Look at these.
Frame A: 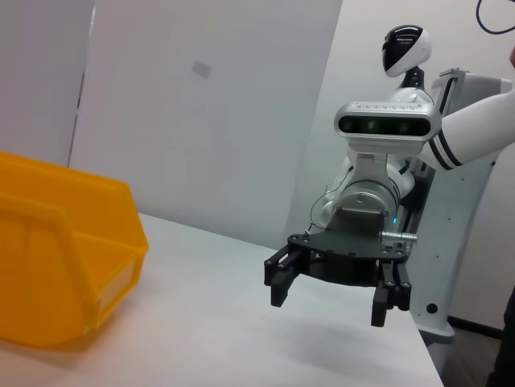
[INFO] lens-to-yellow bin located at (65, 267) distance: 37 centimetres
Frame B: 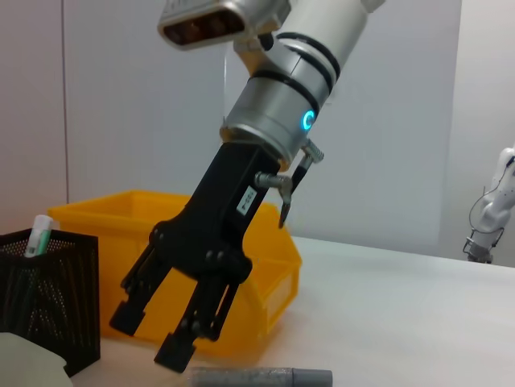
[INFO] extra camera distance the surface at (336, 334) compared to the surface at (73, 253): 11 centimetres
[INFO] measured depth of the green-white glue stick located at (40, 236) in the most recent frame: 42 centimetres
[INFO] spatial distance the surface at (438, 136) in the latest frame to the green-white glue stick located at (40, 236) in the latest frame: 64 centimetres
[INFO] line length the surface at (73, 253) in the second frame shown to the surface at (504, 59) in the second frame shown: 223 centimetres
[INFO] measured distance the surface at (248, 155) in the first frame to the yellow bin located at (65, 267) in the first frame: 51 centimetres
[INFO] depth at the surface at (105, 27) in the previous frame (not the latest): 82 centimetres
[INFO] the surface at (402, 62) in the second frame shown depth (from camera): 81 centimetres
